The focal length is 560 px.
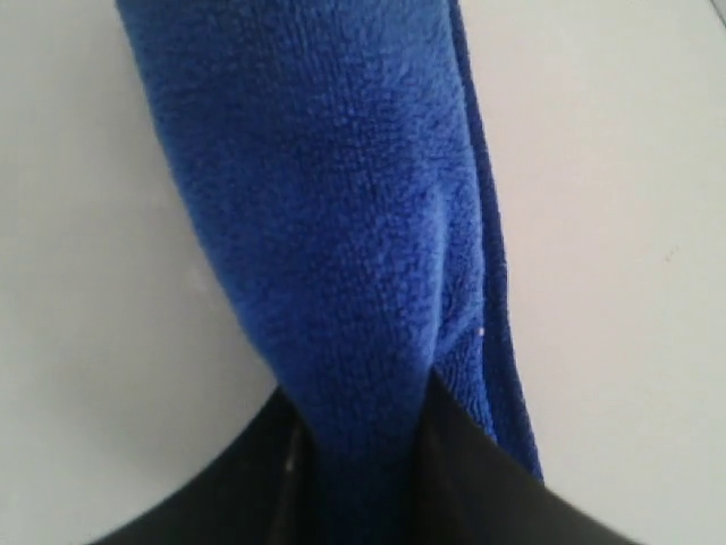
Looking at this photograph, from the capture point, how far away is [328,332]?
0.289 feet

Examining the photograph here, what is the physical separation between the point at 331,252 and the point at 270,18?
0.039 metres

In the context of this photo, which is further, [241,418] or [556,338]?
[556,338]

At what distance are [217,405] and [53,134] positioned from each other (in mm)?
71

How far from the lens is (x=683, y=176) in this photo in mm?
181

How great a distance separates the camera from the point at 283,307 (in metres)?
0.090

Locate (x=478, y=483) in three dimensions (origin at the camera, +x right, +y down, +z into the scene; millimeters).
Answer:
(14, 27, 66)

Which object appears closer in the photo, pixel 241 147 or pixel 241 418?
pixel 241 147

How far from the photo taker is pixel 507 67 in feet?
0.519

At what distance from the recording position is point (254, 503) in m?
0.066

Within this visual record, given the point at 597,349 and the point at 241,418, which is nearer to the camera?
the point at 241,418

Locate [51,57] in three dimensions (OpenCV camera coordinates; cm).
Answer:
(-6.6, -4.1, 12.0)

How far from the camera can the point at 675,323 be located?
18.2 centimetres

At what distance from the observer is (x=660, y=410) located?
0.181 metres

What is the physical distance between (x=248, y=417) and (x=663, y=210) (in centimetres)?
14.1

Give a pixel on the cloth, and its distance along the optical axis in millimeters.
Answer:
[330,194], 91 millimeters

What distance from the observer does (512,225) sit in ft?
0.525
